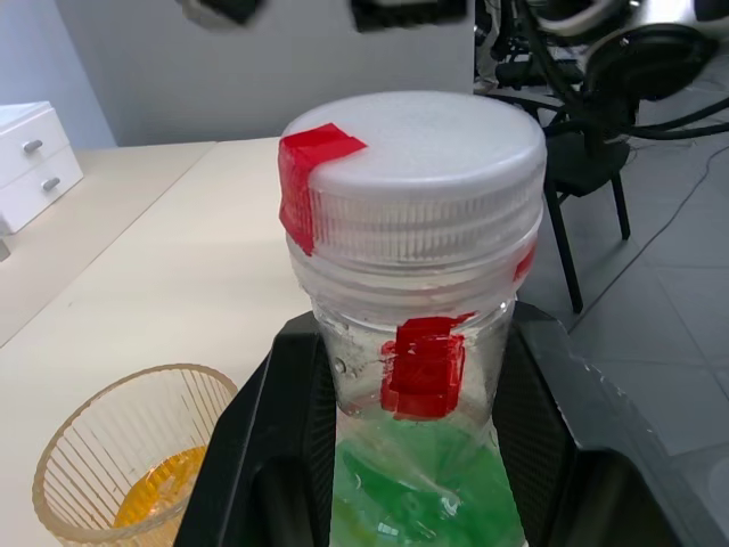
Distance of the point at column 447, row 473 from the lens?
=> It's about 8.6 centimetres away.
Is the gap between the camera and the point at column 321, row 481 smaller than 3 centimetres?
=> No.
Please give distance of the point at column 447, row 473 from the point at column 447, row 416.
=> roughly 1.9 centimetres
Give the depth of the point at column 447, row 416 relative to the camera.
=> Close to 7.4 centimetres.
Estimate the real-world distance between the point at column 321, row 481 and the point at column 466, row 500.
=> Around 4.2 centimetres.
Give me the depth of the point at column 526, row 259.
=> 6.2 centimetres, roughly.
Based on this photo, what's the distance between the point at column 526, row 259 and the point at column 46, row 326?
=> Around 41.2 centimetres.
